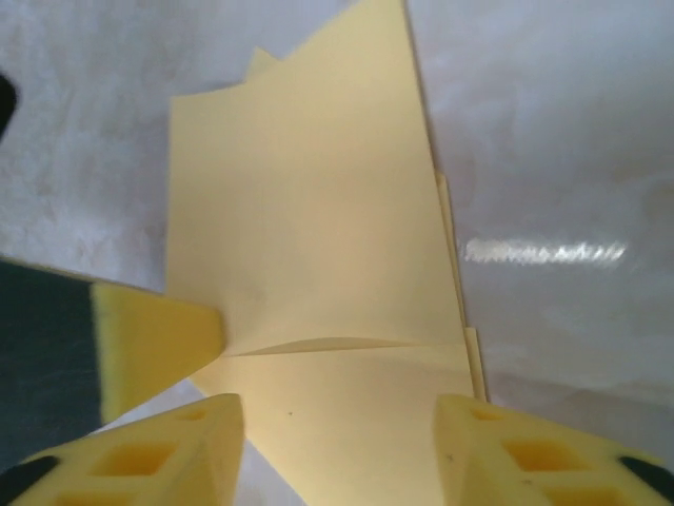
In the gripper's forward direction, the gap from the tips to the paper at (305, 215) measures 62mm.
To point right at the paper at (305, 215), the image-frame shift for the gripper is up.
The side of the gripper that the paper at (305, 215) is on is the left.
